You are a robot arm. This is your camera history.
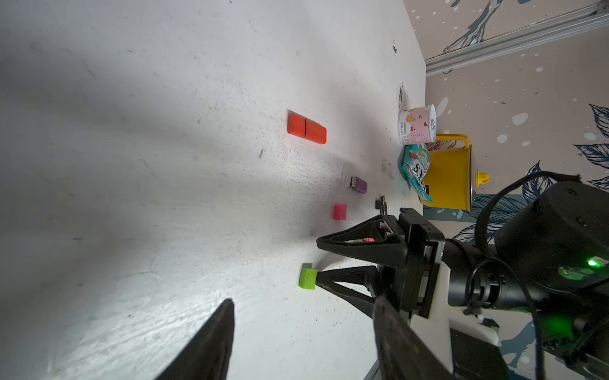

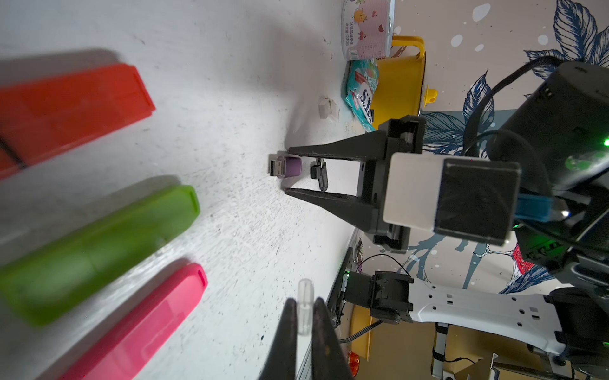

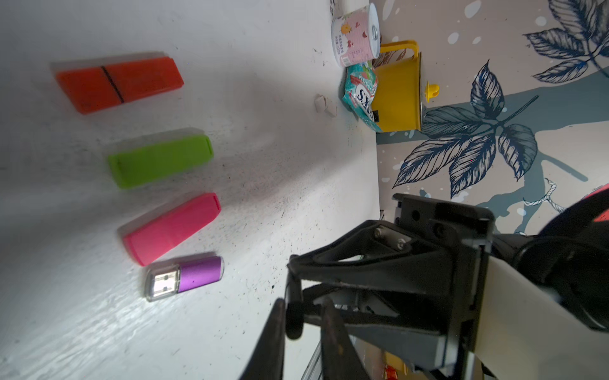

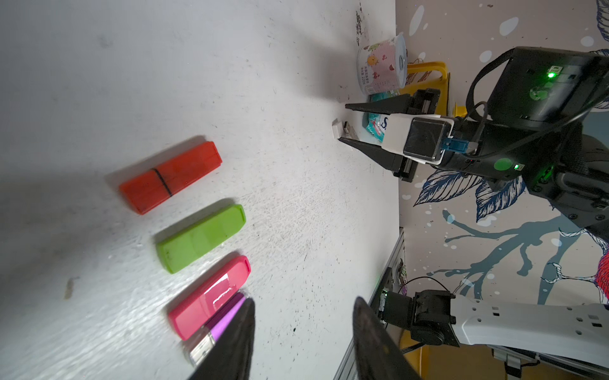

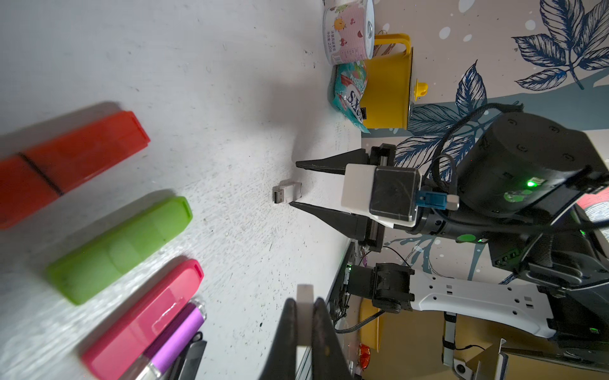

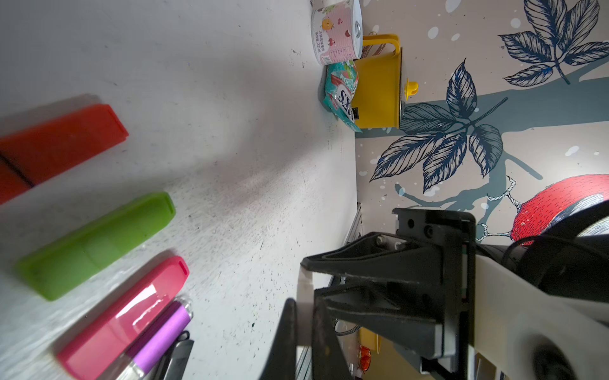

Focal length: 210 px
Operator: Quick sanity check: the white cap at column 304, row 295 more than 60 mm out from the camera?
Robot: Yep
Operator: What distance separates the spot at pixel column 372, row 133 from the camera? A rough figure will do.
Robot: ~673 mm
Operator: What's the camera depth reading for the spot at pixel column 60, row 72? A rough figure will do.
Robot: ~87 mm
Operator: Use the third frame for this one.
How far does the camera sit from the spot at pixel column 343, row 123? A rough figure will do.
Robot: ~406 mm
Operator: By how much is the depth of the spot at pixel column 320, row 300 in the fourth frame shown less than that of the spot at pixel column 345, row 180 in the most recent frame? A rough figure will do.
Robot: 271 mm
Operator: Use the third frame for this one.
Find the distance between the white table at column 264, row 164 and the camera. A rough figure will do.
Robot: ~213 mm
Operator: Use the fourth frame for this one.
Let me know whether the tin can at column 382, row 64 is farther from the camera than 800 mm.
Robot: Nope
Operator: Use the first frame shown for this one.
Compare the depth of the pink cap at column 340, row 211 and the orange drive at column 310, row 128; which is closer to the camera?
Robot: The orange drive
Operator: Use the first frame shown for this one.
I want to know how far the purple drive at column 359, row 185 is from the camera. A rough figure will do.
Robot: ~300 mm
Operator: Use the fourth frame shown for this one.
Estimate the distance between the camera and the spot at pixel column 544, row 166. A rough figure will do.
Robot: ~217 mm
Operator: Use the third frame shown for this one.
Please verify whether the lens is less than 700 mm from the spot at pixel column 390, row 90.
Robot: Yep
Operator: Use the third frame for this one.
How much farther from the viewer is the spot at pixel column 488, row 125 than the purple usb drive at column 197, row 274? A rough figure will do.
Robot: ~403 mm
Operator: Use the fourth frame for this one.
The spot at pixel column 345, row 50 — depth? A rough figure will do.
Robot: ~316 mm
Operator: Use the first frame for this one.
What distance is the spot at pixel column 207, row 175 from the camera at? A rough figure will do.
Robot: ~138 mm
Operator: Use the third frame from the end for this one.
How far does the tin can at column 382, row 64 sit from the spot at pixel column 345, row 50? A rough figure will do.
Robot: ~63 mm
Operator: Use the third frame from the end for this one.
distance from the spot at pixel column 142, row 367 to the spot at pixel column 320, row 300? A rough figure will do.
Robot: ~201 mm
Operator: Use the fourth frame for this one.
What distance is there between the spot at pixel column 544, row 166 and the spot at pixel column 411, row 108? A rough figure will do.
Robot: ~142 mm
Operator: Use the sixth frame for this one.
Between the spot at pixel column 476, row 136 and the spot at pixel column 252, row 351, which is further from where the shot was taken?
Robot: The spot at pixel column 476, row 136
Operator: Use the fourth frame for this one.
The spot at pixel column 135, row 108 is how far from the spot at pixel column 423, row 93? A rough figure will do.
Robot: ~270 mm
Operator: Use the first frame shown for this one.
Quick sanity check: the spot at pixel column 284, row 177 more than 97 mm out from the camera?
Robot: Yep
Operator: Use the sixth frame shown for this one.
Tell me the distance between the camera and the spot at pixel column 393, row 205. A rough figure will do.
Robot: ~718 mm
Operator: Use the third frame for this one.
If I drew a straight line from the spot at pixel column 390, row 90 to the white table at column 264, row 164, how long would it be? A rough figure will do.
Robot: ~421 mm
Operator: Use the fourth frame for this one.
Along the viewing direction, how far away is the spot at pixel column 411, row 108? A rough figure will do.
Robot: ~240 mm
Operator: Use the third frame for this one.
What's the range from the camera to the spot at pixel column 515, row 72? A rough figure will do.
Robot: ~496 mm
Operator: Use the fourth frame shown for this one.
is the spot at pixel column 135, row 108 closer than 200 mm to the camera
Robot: Yep
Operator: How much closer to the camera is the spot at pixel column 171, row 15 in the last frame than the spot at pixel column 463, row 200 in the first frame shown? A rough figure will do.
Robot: 426 mm
